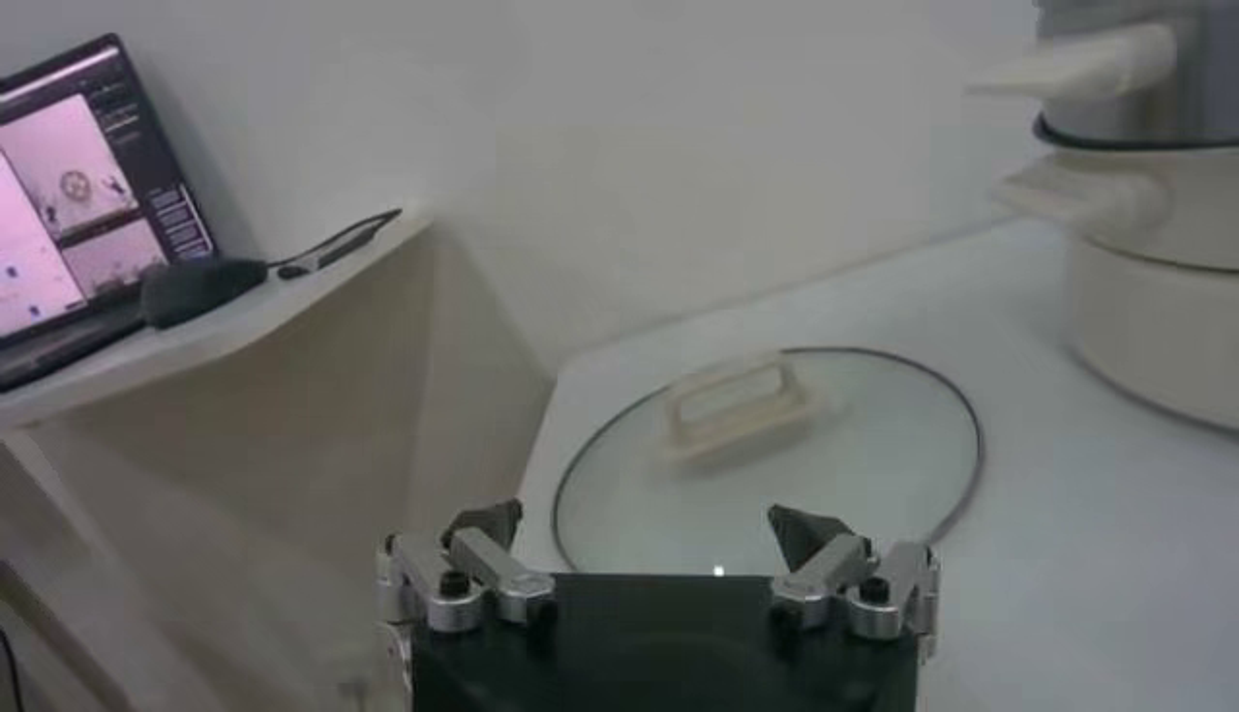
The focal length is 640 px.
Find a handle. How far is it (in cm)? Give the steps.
Position in the image: (777, 409)
Edge pixels: (719, 367), (744, 438)
Apparent size = sqrt((744 - 719)^2 + (438 - 367)^2) = 75 px
Real size ≈ 4.8 cm
Distance from the camera = focal length * real size / apparent size = 640 * 4.8 / 75 = 41.0 cm
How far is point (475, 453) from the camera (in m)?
0.797
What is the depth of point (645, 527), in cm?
40.0
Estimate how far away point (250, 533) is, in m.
0.873
